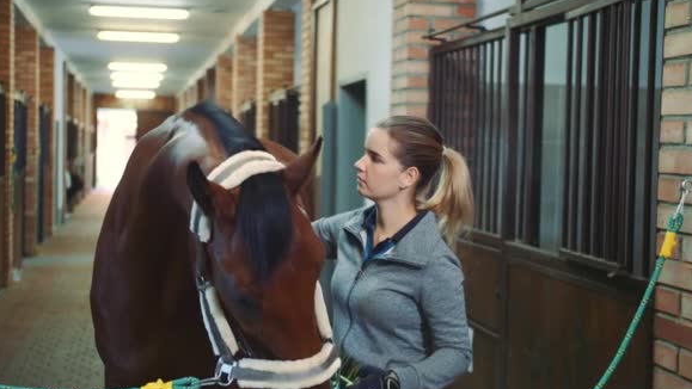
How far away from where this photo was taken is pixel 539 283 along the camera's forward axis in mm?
3483

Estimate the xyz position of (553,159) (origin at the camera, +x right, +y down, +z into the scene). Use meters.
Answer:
(1.19, -0.20, 5.28)

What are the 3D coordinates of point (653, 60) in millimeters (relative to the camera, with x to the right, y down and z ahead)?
(905, -396, 2713)

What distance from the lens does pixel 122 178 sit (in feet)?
8.52

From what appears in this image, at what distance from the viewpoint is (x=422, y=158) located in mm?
2226

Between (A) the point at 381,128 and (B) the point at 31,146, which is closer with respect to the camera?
(A) the point at 381,128

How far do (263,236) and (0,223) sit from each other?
702 centimetres

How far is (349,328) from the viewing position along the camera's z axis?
2208 millimetres

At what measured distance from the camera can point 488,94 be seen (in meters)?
4.32

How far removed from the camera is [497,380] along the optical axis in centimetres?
388

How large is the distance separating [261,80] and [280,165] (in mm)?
8583

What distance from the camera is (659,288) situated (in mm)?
2595

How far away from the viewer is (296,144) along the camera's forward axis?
27.2 ft

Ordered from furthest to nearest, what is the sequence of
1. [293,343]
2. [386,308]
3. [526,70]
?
[526,70] → [386,308] → [293,343]

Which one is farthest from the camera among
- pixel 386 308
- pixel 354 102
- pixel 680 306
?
pixel 354 102

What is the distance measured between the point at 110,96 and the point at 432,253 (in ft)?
89.9

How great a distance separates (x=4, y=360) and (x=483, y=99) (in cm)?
329

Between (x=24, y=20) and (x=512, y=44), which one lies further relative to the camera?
(x=24, y=20)

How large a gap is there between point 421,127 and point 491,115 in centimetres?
192

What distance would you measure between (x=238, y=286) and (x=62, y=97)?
14.2 m

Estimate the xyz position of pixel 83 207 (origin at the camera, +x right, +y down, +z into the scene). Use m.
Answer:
(-5.61, 0.27, 19.55)

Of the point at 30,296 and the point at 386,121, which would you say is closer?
the point at 386,121

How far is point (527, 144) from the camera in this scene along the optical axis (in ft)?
12.0
